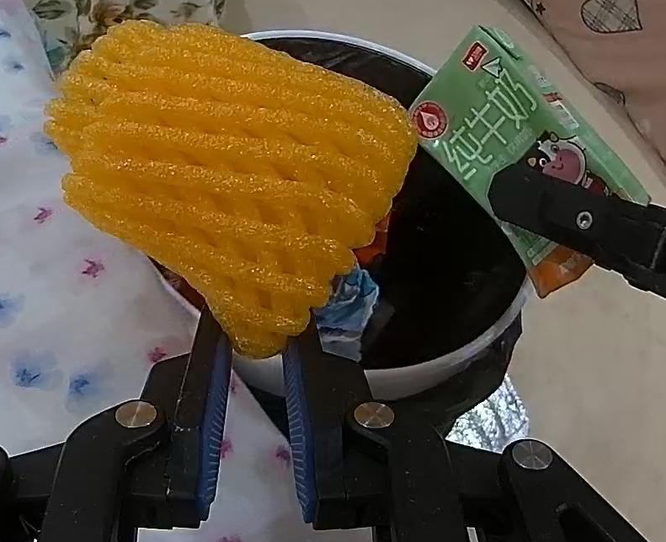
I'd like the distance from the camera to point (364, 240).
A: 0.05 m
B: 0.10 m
B
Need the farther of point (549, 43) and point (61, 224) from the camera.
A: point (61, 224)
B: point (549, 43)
B
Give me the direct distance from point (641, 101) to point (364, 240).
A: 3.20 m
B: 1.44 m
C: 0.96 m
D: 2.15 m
B
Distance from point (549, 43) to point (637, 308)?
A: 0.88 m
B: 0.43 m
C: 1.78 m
A
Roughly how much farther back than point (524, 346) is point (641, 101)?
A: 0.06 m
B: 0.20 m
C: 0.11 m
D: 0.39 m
D
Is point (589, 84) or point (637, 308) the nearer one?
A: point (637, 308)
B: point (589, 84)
A
